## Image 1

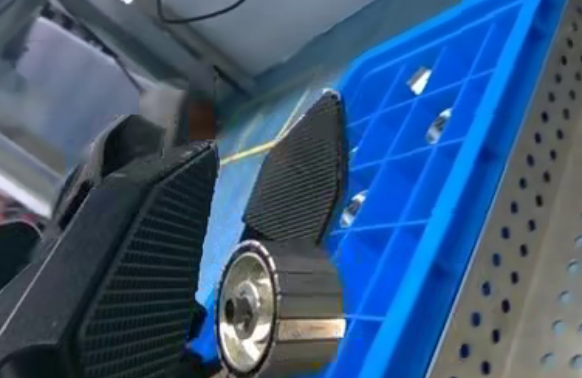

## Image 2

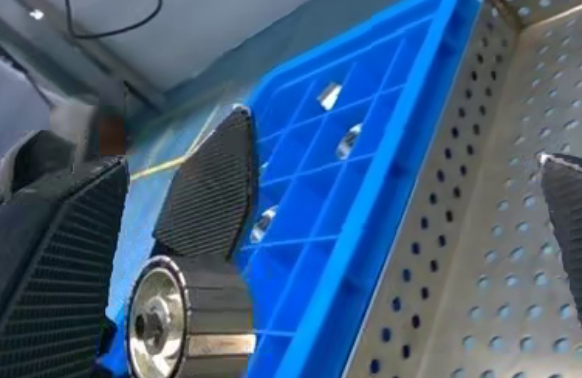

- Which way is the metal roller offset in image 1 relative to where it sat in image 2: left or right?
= right
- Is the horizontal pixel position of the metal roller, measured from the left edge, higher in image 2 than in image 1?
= no
